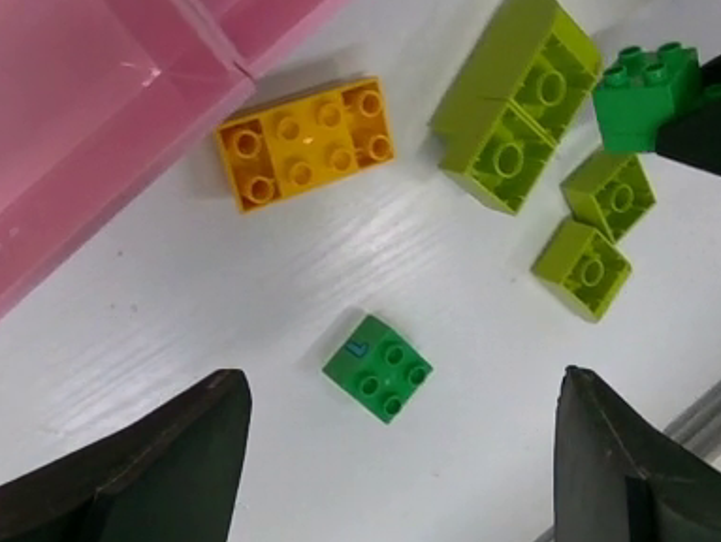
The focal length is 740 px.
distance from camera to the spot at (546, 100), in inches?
Close to 11.2 in.
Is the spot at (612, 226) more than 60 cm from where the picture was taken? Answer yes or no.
No.
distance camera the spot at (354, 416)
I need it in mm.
It's roughly 324 mm from the lens.
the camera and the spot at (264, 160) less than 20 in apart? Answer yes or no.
Yes.
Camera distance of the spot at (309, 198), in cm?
28.9 cm, roughly.
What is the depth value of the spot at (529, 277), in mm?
The camera is 351 mm from the spot at (529, 277).
